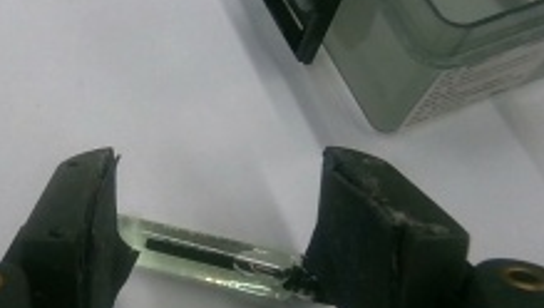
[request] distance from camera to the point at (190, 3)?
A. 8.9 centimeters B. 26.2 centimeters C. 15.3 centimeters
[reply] C. 15.3 centimeters
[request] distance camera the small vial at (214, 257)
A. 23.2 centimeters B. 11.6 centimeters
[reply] B. 11.6 centimeters
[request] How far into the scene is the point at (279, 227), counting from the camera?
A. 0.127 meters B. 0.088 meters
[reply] A. 0.127 meters
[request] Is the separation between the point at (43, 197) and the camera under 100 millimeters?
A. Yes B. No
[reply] A. Yes
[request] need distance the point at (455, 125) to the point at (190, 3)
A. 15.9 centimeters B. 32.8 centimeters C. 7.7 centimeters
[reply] C. 7.7 centimeters
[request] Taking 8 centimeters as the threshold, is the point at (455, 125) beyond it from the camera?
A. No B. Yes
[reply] B. Yes
